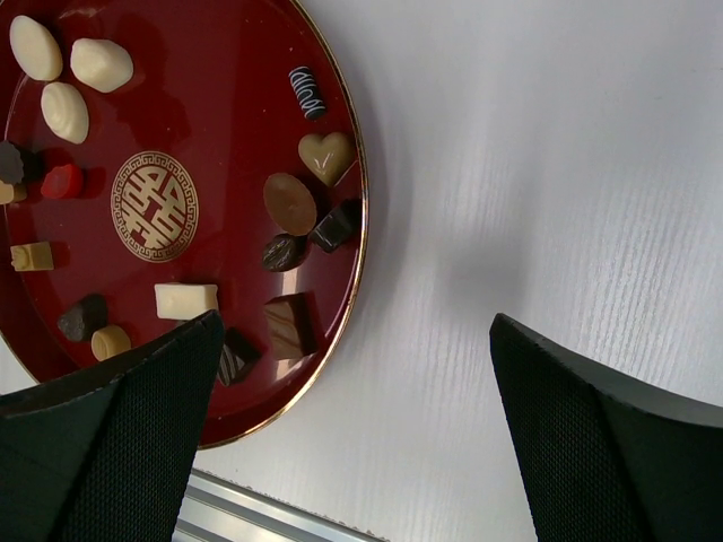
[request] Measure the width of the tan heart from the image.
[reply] Around 2.7cm, I'd say.
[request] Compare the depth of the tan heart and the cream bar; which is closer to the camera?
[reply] The tan heart sits closer.
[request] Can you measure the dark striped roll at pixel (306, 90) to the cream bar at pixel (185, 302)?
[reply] My estimate is 13.8cm.
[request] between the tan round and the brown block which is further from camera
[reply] The farther one is the tan round.
